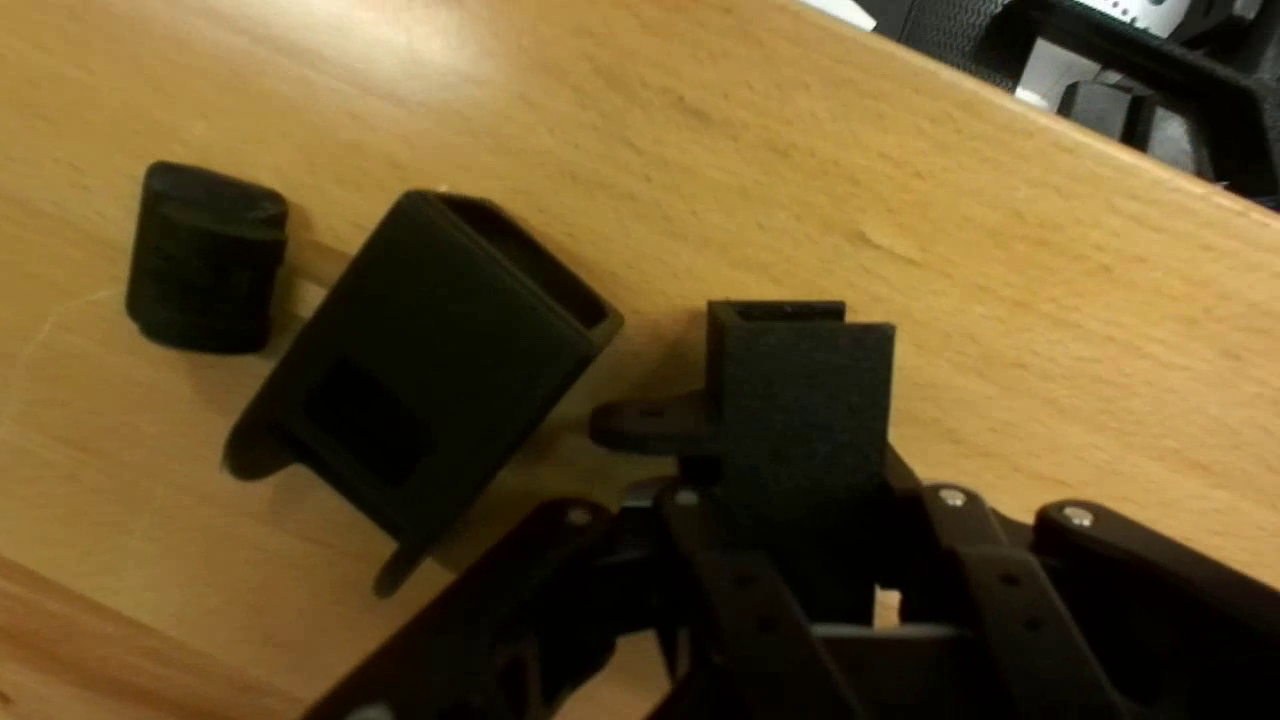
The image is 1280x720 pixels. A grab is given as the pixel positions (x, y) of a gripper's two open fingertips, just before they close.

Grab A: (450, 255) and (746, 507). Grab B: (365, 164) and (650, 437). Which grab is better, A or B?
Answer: B

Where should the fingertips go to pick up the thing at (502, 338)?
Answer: [[308, 308], [538, 503]]

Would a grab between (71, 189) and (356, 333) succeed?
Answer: No

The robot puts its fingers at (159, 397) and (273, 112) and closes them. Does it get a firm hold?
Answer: Yes

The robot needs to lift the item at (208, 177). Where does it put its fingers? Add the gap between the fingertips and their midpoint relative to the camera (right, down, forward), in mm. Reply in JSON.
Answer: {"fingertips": [[199, 379], [277, 152]], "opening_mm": 59, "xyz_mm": [-97, -23, 174]}

